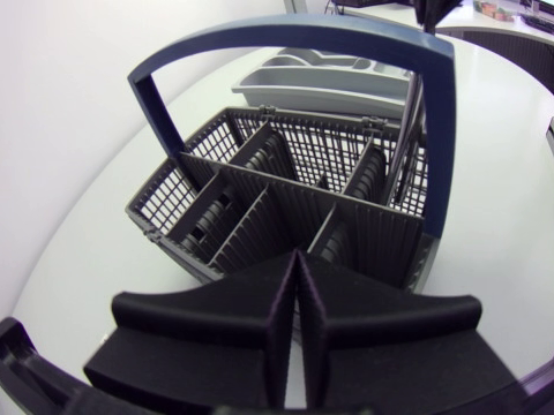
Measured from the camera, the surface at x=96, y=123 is 51.4 centimetres away.
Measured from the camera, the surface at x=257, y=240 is 18.5 centimetres away.
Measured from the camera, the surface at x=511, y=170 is 23.4 centimetres away.
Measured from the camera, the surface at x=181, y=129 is 52.5 centimetres away.
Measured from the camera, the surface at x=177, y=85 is 69.5 centimetres away.
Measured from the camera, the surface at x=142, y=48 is 55.1 centimetres away.
